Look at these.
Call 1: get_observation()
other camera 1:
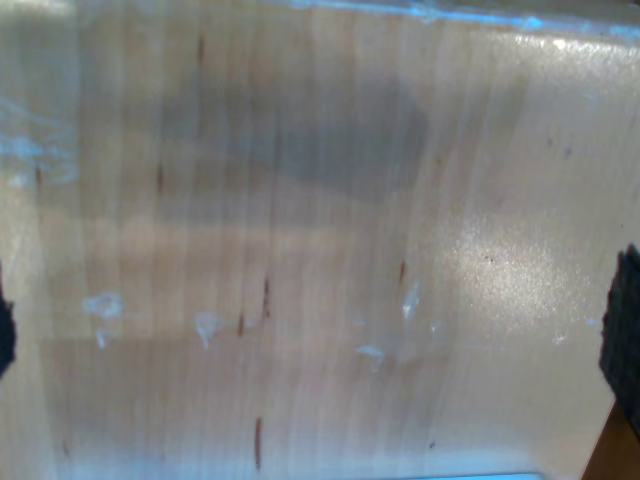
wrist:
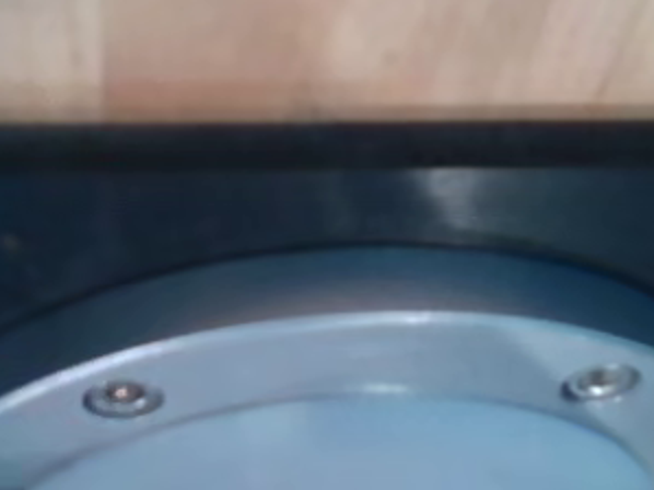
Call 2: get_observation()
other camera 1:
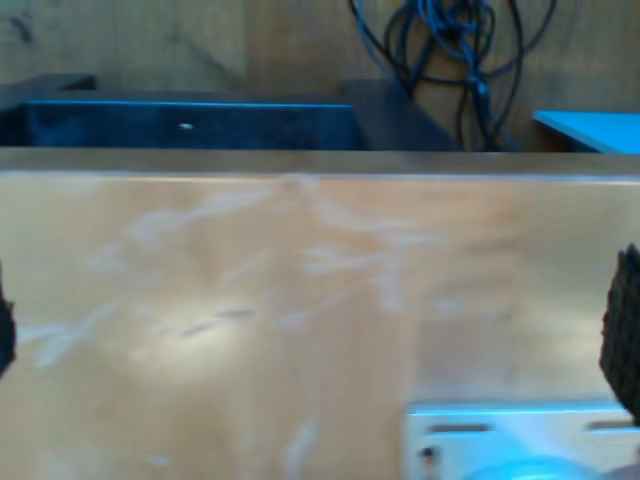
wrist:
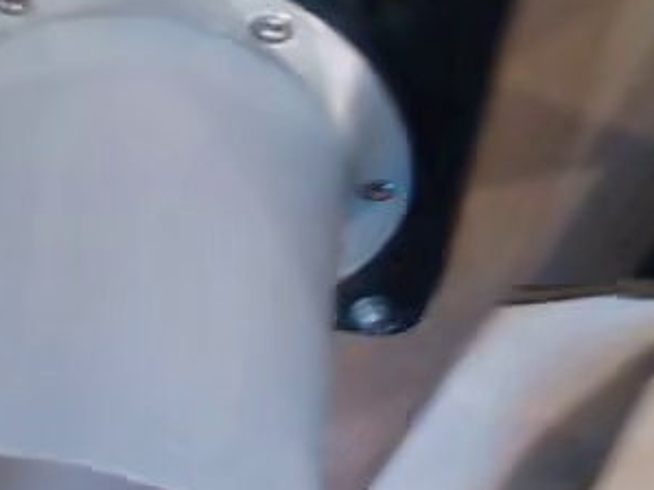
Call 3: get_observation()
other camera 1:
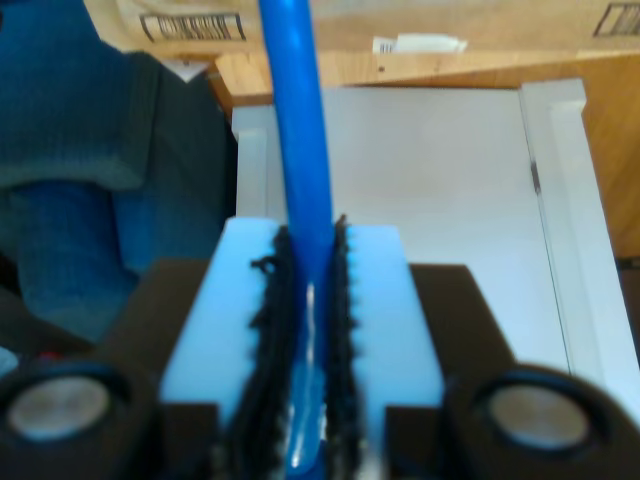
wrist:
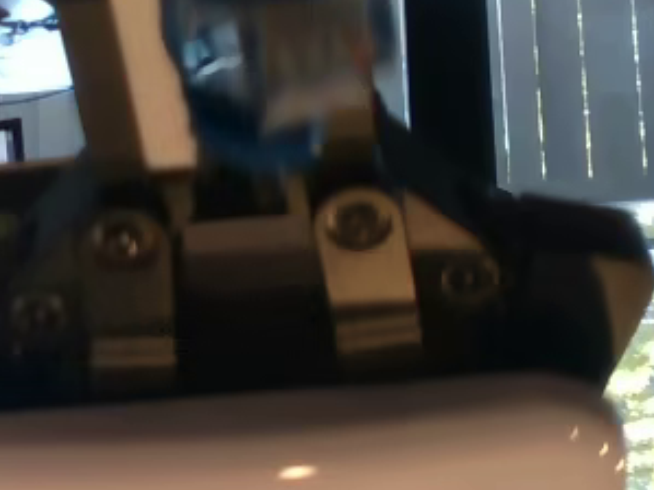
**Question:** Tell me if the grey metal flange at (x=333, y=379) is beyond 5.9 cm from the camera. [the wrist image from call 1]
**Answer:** yes

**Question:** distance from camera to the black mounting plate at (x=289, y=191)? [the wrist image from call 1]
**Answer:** around 13.3 cm

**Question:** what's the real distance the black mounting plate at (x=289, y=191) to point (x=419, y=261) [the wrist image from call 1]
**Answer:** around 1.6 cm

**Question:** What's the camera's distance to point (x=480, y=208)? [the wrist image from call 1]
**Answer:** around 13.9 cm

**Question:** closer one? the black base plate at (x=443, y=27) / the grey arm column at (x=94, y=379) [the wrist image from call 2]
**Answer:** the grey arm column

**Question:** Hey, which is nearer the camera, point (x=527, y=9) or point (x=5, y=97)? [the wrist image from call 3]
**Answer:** point (x=5, y=97)

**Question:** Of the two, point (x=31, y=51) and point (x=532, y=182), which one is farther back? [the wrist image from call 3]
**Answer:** point (x=532, y=182)

